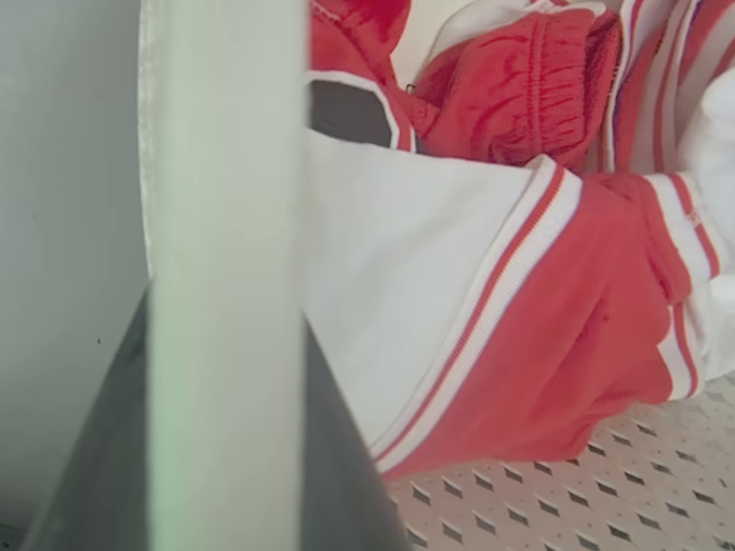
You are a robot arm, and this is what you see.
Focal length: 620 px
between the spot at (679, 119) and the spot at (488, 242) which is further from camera That would be the spot at (679, 119).
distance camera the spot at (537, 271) The spot at (537, 271) sits about 0.211 meters away.
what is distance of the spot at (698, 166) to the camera Its depth is about 0.231 meters.
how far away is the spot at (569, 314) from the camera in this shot Roughly 0.218 meters.
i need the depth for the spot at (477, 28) Approximately 0.246 meters.
